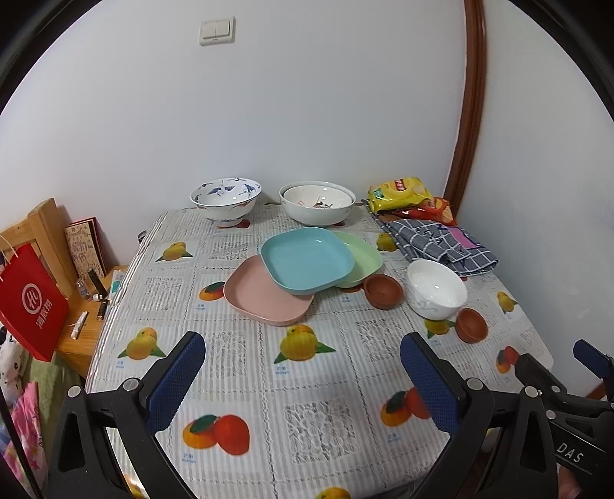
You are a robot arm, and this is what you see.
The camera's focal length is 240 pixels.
Given 300 mm, is point x=246, y=116 nearer the camera than that?
No
Let me check the distance from point x=369, y=145 to point x=168, y=349.
About 707 mm
For this image, is the camera closer to point x=418, y=294 or not, when compared with point x=169, y=257?
Yes
Depth to point x=369, y=145, please.
About 620 mm
Camera distance of point x=132, y=348?
About 279 mm
What's the distance from my viewpoint to point x=450, y=266?
About 458 mm
What distance is there between point x=418, y=294 and point x=169, y=257?
About 485 mm
